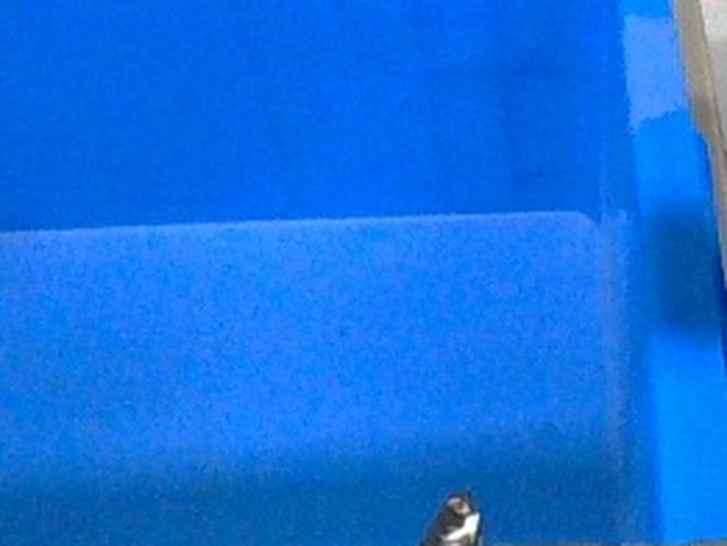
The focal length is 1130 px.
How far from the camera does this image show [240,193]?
0.473 meters

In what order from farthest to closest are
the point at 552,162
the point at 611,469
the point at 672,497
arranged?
the point at 552,162, the point at 611,469, the point at 672,497

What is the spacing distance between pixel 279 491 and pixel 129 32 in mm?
171

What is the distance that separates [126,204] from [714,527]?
1.094 feet

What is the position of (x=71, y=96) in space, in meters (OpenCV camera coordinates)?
(-0.107, -0.066, 0.443)

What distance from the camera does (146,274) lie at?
0.480 metres

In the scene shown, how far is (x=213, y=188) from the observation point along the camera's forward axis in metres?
0.472

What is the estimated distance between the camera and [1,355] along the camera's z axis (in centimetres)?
47.0

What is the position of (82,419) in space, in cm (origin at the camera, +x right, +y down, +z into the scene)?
(-10.3, 5.5, 44.4)

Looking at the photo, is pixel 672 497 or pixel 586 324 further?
pixel 586 324

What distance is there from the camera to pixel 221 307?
18.20 inches

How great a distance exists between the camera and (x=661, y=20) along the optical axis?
0.304m

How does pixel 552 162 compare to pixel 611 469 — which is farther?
pixel 552 162

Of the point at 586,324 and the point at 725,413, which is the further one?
the point at 586,324

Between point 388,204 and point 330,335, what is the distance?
62 mm

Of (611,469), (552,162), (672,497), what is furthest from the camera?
(552,162)

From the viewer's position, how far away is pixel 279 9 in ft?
1.310

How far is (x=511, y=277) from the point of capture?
1.455 ft

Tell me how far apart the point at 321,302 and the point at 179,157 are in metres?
0.080

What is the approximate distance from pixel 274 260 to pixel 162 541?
0.404 feet

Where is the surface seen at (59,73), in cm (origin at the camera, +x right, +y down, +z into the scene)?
(-10.8, -7.2, 43.4)

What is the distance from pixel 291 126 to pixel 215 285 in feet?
0.244

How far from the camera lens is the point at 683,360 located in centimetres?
22.9
